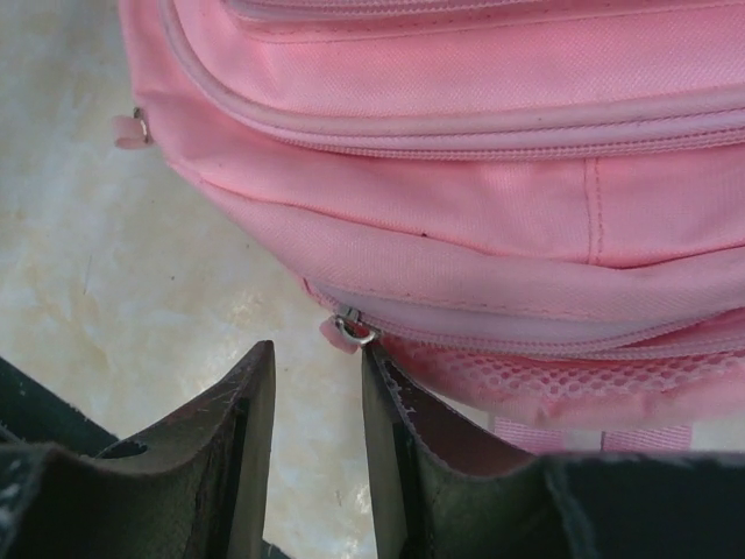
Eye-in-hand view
Q: How far away along the pointing direction is the bag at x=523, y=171 from the gripper fingertips?
A: Approx. 1.6 cm
Q: Is the bag on the gripper's line, within 5 cm? (yes/no)
A: No
